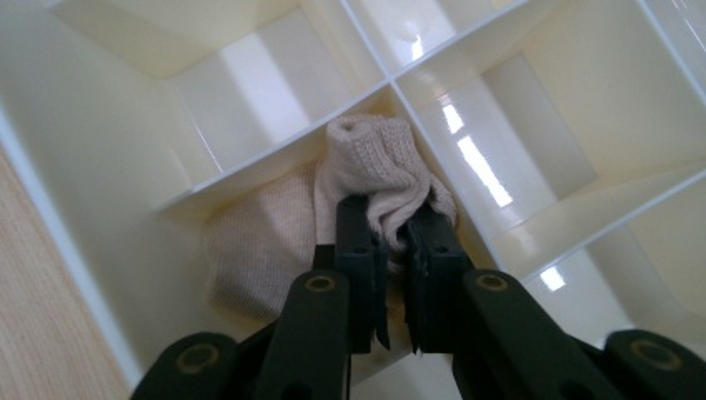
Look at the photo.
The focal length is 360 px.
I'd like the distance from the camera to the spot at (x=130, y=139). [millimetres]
93

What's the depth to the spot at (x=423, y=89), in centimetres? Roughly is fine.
11

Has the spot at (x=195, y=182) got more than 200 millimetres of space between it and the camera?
no

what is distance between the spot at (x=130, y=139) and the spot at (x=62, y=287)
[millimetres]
79

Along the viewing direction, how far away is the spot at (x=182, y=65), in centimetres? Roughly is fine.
13

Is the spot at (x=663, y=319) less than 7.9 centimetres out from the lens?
no

